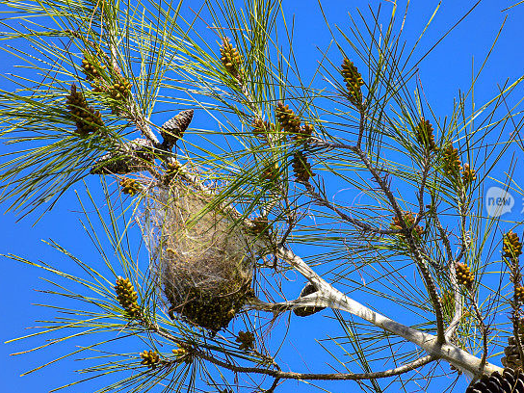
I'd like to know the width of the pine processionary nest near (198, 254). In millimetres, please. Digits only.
82

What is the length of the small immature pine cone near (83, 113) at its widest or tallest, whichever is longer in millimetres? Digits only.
43

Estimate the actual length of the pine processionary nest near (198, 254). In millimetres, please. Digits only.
130

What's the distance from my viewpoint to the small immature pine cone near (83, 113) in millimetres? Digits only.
848

